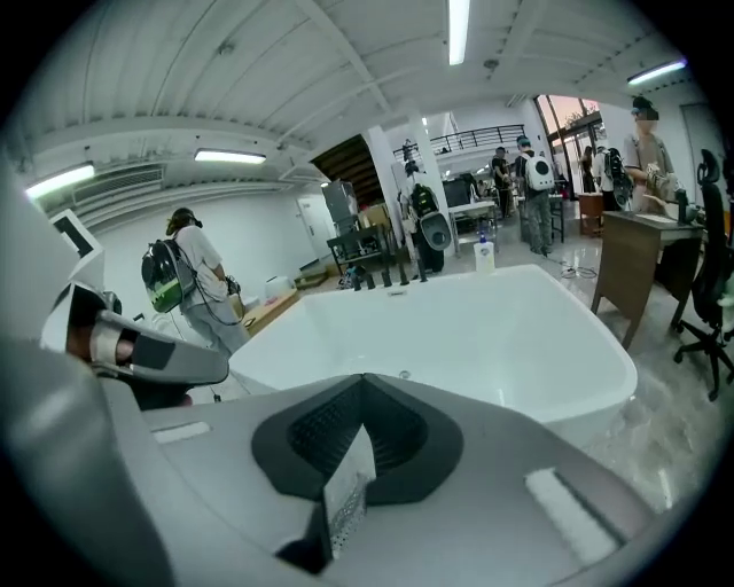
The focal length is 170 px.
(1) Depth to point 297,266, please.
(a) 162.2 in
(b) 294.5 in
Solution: (a)
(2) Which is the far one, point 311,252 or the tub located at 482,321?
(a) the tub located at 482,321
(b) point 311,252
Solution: (b)
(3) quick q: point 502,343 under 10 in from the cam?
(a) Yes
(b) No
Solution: (b)
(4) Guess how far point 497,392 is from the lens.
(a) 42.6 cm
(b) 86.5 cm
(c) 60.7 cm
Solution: (c)
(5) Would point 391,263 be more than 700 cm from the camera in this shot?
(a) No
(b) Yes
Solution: (a)
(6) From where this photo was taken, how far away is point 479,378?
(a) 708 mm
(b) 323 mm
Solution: (a)
